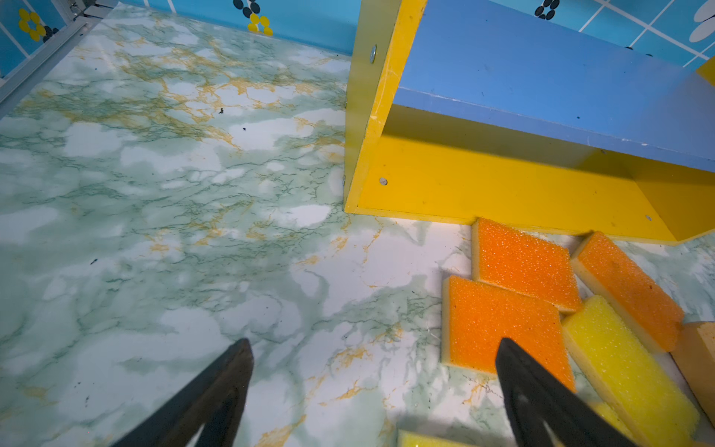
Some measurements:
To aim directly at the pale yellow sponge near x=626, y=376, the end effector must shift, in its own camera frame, down.
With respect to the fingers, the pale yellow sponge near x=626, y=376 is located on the right.
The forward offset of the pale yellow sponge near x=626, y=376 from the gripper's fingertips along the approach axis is 3.2 in.
